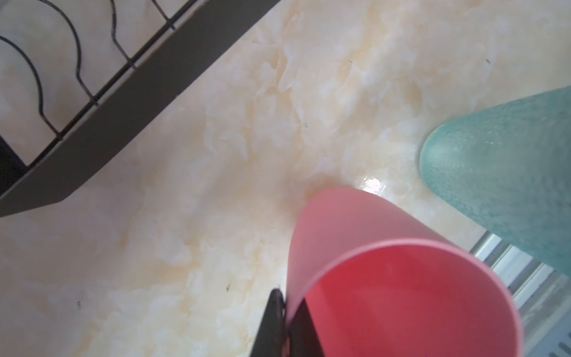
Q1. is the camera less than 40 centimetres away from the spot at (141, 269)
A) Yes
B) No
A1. A

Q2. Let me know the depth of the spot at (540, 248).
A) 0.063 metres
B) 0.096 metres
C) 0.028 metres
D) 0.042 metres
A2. B

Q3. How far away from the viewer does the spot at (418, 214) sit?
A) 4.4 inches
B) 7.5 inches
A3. B

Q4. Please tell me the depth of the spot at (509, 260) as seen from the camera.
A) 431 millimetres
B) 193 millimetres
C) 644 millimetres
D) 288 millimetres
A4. B

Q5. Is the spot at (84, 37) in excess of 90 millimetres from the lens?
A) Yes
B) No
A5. A

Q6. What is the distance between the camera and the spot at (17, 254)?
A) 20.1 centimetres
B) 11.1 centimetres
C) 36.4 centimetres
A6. A

